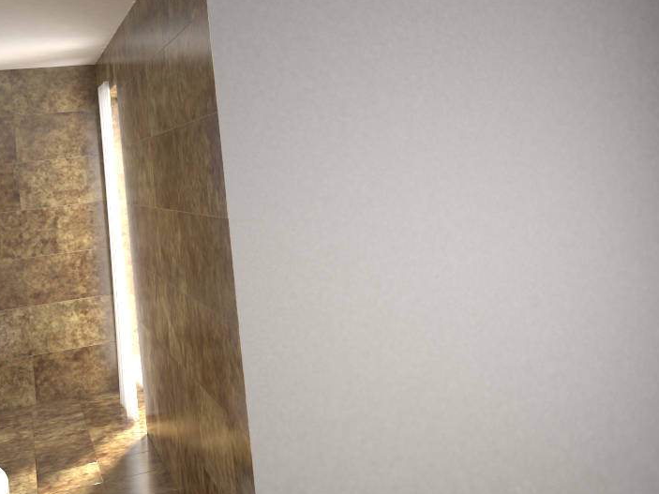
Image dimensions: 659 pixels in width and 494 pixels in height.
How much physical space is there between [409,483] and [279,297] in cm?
80

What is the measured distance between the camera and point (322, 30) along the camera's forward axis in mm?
2783

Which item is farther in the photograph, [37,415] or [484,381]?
[37,415]

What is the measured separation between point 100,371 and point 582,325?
416cm

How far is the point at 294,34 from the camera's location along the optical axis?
2.75m

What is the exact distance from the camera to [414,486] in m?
3.02

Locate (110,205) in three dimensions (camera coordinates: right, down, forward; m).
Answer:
(-1.54, -0.29, 5.66)

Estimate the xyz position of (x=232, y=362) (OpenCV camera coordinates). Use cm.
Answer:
(-33, 39, 289)

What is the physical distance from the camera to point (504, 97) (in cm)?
307

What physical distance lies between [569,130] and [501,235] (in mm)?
512

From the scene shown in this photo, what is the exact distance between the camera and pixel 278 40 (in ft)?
8.94

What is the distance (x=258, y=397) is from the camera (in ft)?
9.16

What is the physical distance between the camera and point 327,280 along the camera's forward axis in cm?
285

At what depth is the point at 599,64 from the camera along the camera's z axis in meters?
3.22

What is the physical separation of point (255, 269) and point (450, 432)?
3.05ft

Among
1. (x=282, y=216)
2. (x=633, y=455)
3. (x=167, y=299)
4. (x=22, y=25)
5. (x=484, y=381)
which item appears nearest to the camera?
(x=282, y=216)

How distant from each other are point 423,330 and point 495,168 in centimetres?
65

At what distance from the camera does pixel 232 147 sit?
2694 mm

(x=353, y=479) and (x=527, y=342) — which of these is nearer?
(x=353, y=479)

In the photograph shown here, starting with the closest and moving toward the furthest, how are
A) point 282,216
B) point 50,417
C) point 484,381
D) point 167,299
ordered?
1. point 282,216
2. point 484,381
3. point 167,299
4. point 50,417

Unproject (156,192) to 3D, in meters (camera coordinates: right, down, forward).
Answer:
(-0.86, -0.27, 4.03)

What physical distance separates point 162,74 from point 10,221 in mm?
3040

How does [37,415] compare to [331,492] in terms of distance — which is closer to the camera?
[331,492]
